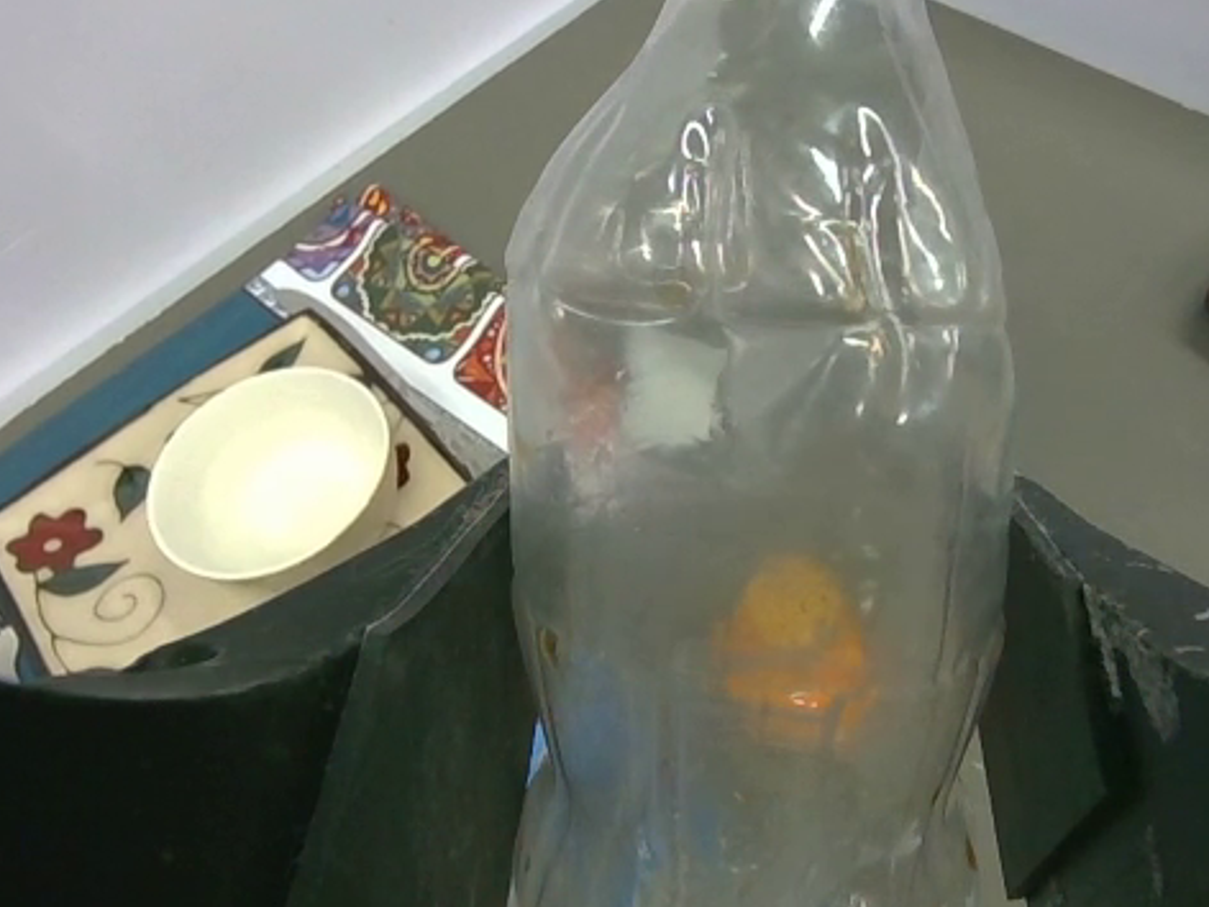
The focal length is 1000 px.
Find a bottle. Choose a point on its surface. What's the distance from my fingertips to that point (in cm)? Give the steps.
Where the fingertips would meet: at (757, 469), depth ≈ 14.9 cm
Bottle: at (764, 349), depth ≈ 9.0 cm
Forward = object depth − fingertip depth = 9.0 − 14.9 = -5.9 cm
Right of the fingertips ≈ 0.0 cm
Down from the fingertips ≈ -1.8 cm
Straight-line distance = √(forward² + right² + down²) = √((-5.9)² + 0.0² + (-1.8)²) = 6.2 cm
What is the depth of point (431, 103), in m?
0.76
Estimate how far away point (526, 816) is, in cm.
11.9
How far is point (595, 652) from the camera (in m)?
0.10
